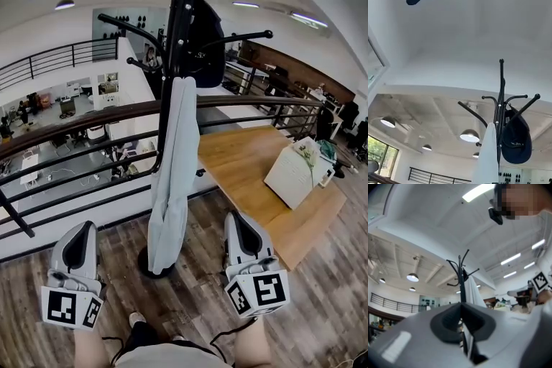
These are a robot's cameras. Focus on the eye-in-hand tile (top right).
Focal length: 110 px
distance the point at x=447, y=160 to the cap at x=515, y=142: 6.50 meters
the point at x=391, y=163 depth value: 5.20 meters
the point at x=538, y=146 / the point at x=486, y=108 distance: 3.97 meters
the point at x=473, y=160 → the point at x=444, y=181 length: 2.08 meters
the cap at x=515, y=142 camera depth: 0.44 meters
